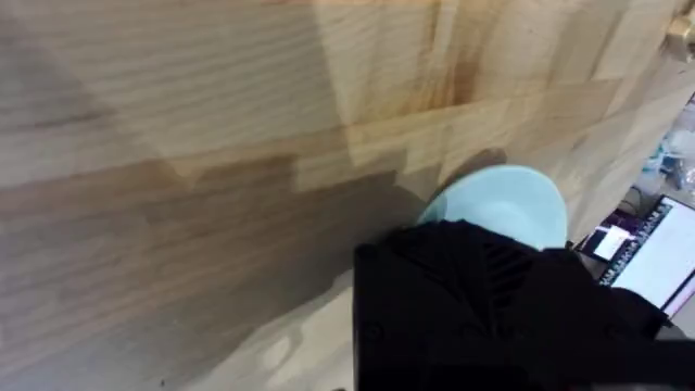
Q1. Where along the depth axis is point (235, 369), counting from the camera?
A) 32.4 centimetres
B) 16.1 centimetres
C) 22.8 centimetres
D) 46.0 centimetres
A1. B

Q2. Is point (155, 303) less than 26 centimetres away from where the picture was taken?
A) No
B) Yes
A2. B

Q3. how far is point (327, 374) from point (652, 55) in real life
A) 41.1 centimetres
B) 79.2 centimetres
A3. A

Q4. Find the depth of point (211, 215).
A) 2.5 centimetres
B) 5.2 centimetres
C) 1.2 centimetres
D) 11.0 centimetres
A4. D

